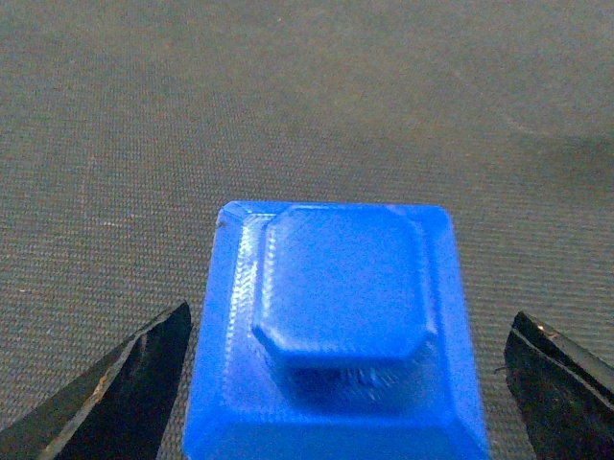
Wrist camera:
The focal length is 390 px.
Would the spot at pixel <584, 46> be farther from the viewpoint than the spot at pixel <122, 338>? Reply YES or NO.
YES
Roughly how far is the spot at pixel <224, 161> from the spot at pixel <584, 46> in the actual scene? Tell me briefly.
approx 23.1 centimetres
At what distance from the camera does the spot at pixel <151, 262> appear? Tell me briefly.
Roughly 13.8 centimetres.
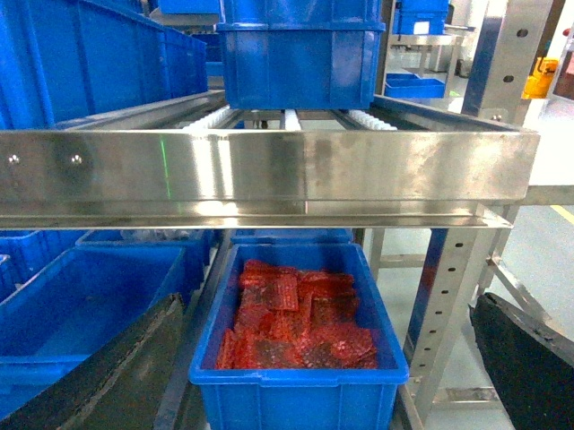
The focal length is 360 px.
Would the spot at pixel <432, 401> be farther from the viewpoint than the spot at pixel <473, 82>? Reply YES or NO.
YES
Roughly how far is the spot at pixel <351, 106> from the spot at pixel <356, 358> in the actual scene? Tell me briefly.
approx 53.2 centimetres
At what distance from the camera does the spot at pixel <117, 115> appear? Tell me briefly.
Roughly 45.9 centimetres.
